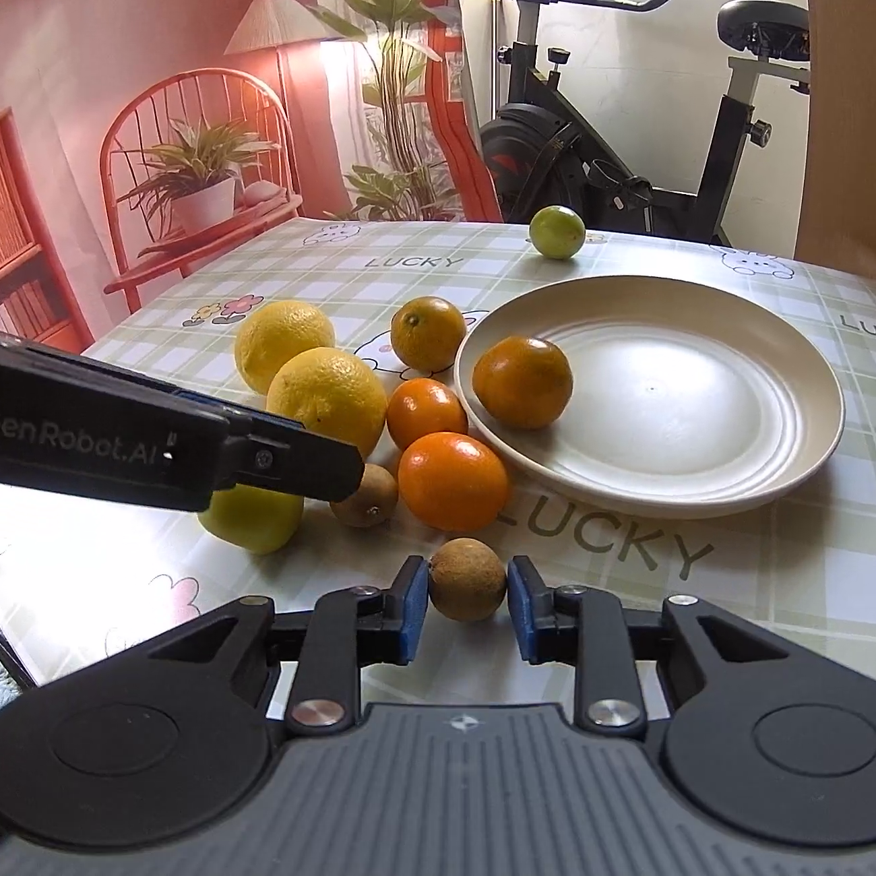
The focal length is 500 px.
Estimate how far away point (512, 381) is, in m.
0.210
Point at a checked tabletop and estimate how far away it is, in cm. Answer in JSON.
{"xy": [872, 538], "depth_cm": 15.6}
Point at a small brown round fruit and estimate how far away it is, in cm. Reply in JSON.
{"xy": [468, 587], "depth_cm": 13.2}
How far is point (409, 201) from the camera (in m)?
1.096
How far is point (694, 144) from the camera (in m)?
1.041
